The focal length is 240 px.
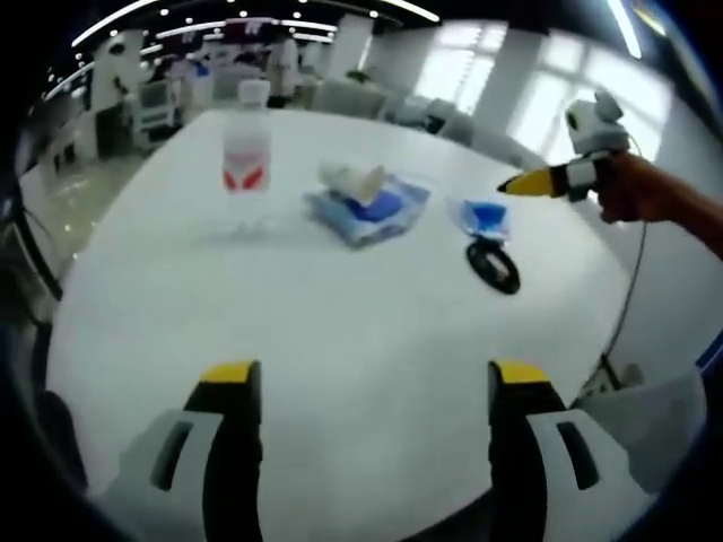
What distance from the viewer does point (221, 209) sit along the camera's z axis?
0.279 m

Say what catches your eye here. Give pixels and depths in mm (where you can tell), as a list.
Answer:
- small blue pouch (480, 215): 437 mm
- coiled black cable (494, 265)
- paper cup (350, 181): 301 mm
- blue wipes pack (367, 209): 347 mm
- water bottle (245, 153)

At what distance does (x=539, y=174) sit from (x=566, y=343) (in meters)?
0.298

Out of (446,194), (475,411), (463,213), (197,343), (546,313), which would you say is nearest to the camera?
(197,343)

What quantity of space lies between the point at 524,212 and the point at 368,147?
0.539m

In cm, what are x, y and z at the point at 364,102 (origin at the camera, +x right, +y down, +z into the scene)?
(-4.2, -99.7, 121.9)

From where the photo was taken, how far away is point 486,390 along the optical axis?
204 millimetres

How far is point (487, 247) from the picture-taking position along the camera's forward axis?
0.382 metres

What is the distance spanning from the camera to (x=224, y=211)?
0.909ft

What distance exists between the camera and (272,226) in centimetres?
28.5

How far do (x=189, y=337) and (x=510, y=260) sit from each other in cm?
46.6

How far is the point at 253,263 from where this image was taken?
0.236m

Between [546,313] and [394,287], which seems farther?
[546,313]

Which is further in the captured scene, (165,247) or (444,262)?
(444,262)

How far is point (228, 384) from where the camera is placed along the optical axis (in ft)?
0.255

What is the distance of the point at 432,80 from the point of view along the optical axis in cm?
311.6

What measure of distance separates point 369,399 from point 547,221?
0.889 meters

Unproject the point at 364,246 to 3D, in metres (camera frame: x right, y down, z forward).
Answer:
(-0.009, -0.025, 0.306)
